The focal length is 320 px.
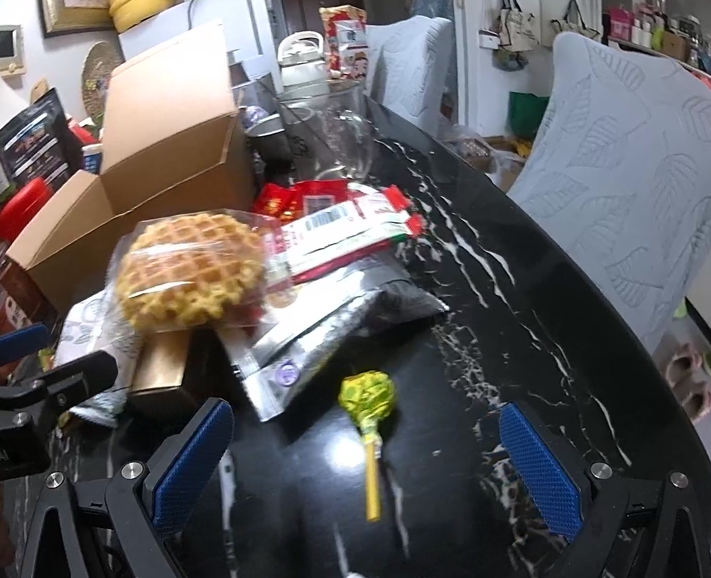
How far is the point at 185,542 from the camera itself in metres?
0.112

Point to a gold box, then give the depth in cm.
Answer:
[161, 367], 14.9 cm

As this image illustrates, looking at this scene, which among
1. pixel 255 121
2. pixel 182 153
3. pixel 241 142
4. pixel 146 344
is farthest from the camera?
pixel 255 121

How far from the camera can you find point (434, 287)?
0.704 feet

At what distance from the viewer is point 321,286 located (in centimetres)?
16.8

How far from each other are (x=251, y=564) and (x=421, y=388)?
0.129 metres

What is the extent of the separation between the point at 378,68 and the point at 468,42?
127.3cm

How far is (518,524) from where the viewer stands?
0.103 meters

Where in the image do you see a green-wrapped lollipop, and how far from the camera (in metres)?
[367,398], 0.140 metres

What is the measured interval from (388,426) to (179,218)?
0.575 ft

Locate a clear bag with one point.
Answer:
[189, 272]

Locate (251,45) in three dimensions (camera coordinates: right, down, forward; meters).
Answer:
(-0.350, -0.805, 0.806)

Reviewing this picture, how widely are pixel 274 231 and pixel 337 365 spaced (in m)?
0.098

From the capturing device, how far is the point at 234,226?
18.5cm

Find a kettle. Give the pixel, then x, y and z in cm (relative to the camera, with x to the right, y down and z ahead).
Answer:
[302,65], at (-10.8, -44.1, 52.2)

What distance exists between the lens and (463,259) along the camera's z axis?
0.754 feet

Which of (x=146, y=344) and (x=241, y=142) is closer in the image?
(x=146, y=344)

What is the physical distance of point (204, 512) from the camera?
0.412 ft

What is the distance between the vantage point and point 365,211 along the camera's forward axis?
19.8cm

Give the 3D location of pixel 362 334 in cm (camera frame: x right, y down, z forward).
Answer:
(0.4, 2.7, 18.6)
